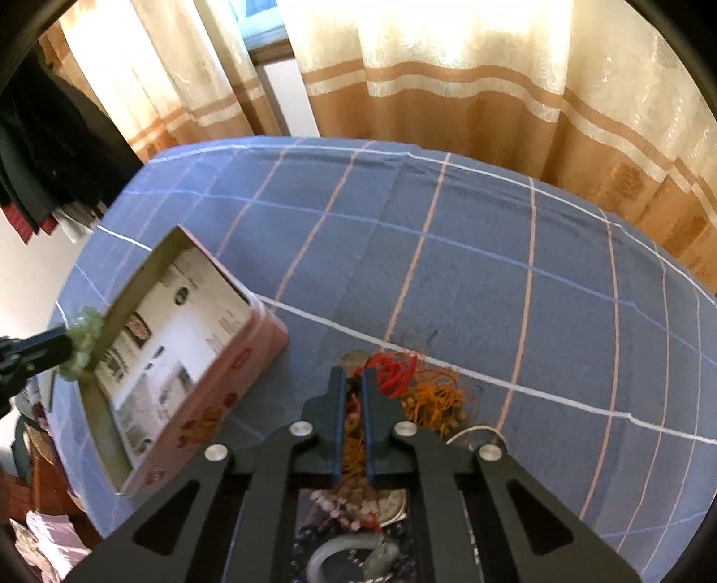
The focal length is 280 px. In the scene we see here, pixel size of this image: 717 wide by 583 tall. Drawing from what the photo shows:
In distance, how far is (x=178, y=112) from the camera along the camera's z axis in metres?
0.623

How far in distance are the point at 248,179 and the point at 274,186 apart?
0.048 m

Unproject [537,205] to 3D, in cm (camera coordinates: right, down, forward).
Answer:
(16.8, -9.1, 19.3)

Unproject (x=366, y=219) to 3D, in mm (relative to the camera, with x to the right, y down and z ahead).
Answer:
(13, -72, 219)

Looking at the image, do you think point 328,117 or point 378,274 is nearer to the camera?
point 378,274

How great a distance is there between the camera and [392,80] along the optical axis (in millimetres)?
386

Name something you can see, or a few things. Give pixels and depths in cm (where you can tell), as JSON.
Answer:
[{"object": "box", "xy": [251, 358], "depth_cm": 16.5}, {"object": "whitish-green bangle", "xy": [340, 556]}, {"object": "beaded strand", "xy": [353, 430]}]

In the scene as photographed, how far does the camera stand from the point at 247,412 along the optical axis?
173 millimetres

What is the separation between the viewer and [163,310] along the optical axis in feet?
0.733

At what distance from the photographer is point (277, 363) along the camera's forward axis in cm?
18.4

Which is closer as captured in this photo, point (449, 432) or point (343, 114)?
point (449, 432)

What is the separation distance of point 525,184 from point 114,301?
0.404 meters

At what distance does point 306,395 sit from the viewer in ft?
0.561

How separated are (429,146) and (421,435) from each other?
0.631 meters

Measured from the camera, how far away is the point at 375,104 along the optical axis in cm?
43.7

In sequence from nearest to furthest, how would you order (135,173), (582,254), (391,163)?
1. (582,254)
2. (391,163)
3. (135,173)

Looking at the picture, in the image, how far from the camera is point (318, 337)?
0.612 feet

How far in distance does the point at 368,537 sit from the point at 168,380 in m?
0.197
